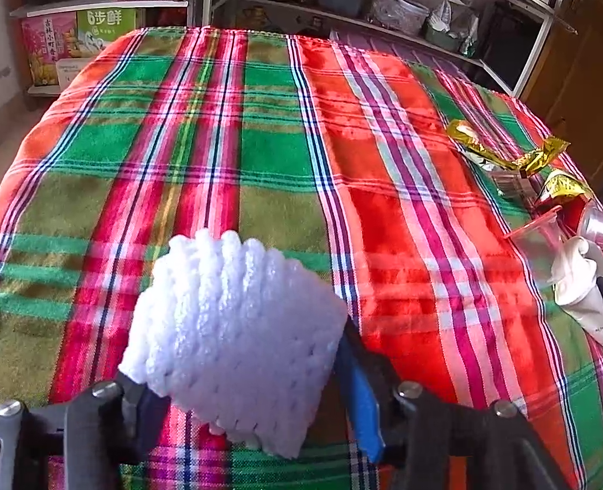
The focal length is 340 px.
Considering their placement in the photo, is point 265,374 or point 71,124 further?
point 71,124

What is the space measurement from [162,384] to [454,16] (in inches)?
51.92

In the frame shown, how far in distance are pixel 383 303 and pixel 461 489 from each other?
91mm

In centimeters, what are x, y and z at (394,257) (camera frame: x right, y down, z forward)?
(4.6, 0.6, 16.3)

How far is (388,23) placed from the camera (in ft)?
3.216

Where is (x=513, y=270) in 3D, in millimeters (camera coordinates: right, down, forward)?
(132, 16, 180)

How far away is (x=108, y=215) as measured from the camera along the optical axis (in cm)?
14.1

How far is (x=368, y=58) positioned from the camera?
0.328 m

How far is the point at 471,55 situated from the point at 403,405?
137.9cm

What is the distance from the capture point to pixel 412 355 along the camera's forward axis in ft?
0.442

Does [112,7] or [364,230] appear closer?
[364,230]

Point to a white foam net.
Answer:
[233,340]

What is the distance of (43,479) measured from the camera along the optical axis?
48 mm

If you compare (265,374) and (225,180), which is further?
(225,180)

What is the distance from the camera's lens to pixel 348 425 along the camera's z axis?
0.369 feet

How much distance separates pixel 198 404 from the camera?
79mm

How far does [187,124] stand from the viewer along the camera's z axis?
19.7cm

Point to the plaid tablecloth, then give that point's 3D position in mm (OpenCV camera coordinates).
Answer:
(204, 143), at (-56, -60, 189)

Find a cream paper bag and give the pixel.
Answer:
(587, 292)

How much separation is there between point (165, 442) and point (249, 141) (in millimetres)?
168
